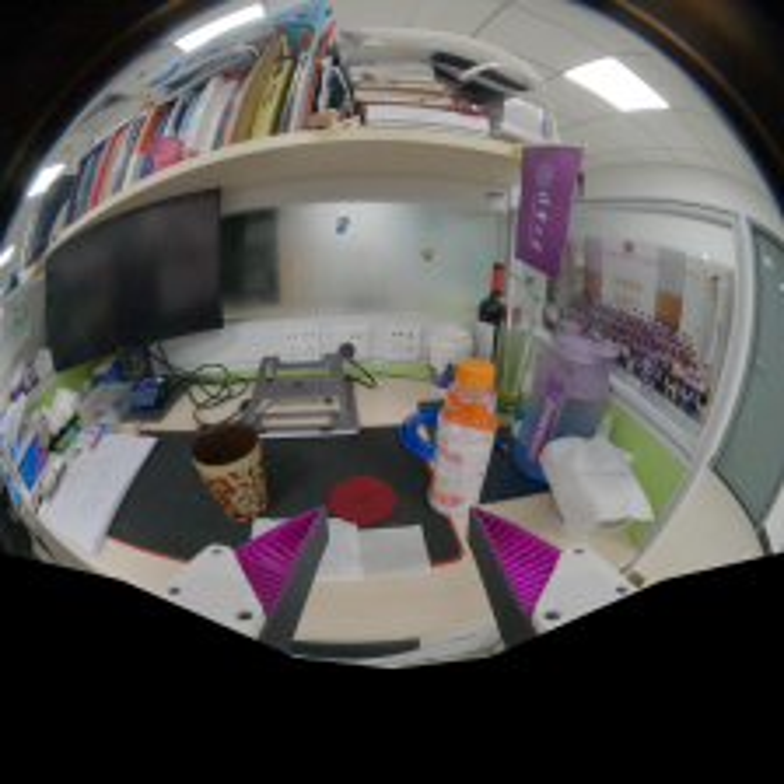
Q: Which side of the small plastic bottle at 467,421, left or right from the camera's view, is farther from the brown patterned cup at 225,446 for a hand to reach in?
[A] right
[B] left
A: A
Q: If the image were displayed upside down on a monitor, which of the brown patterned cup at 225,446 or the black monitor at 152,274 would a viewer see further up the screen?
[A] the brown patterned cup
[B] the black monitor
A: A
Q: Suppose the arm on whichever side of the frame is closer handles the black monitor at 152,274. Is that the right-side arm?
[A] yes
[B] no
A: B
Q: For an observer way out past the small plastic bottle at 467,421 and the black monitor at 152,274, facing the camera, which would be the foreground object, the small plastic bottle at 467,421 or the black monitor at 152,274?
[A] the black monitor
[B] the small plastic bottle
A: A
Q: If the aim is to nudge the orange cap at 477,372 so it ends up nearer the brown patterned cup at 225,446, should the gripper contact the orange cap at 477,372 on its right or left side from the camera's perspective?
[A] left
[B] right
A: B
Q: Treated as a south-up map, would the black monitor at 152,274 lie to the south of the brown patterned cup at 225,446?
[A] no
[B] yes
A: B
